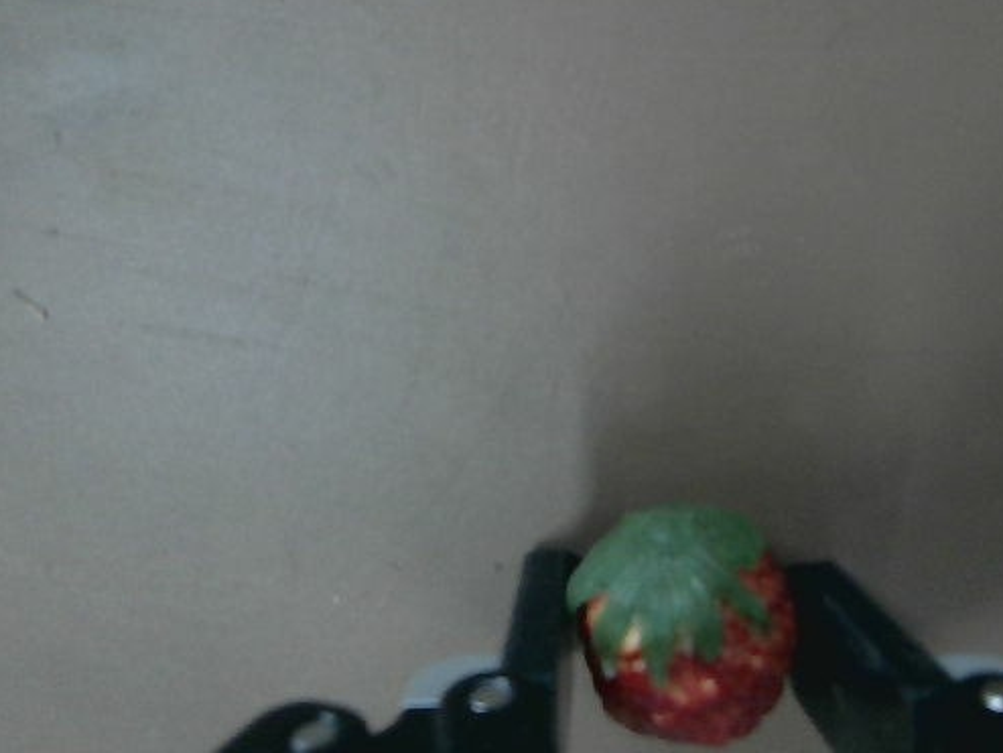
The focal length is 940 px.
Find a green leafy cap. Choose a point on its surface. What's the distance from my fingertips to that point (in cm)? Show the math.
Where the fingertips would meet: pixel (683, 608), depth ~ 16.0 cm
Green leafy cap: pixel (664, 569), depth ~ 12.6 cm
Forward = object depth - fingertip depth = 12.6 - 16.0 = -3.4 cm
Right of the fingertips ~ -0.5 cm
Down from the fingertips ~ -1.8 cm
Distance = sqrt(forward**2 + right**2 + down**2) = sqrt((-3.4)**2 + (-0.5)**2 + (-1.8)**2) = 3.9 cm
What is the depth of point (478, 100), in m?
0.130
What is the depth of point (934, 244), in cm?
13.0
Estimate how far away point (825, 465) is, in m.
0.141
